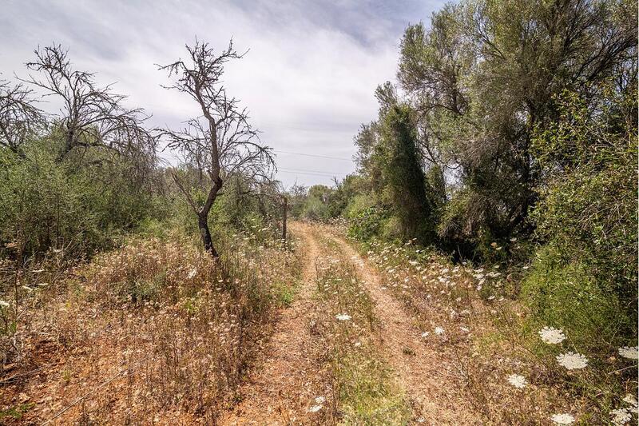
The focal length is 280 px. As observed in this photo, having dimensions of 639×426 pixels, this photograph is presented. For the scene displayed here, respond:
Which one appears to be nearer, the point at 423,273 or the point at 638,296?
the point at 638,296

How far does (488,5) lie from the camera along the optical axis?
8.67 m

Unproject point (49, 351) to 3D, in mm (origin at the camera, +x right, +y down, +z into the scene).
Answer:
(-4137, 2120, 4332)

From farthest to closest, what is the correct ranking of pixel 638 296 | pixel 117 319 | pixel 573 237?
1. pixel 117 319
2. pixel 573 237
3. pixel 638 296

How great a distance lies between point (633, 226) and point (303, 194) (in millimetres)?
36611

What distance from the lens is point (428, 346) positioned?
5.24m

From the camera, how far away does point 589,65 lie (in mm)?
8070

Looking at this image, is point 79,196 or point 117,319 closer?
point 117,319

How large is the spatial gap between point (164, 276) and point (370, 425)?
5349 mm

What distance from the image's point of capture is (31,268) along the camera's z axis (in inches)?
239

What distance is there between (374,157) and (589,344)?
12158 millimetres

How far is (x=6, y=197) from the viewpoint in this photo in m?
6.88

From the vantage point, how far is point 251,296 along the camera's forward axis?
6461mm

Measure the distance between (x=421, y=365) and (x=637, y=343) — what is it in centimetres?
267

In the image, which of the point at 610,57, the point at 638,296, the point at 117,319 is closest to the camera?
the point at 638,296

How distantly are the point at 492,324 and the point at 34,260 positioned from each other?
10847mm

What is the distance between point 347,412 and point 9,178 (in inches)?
379

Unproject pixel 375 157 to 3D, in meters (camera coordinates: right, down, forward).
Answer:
(2.91, -2.93, 14.78)

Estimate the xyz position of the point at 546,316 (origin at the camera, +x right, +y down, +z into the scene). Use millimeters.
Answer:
(3613, 1638, 4488)

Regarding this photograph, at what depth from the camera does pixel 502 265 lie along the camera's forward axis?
9016 mm

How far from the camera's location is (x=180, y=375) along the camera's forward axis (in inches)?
156

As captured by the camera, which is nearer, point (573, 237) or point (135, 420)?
point (135, 420)

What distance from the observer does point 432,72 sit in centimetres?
1264
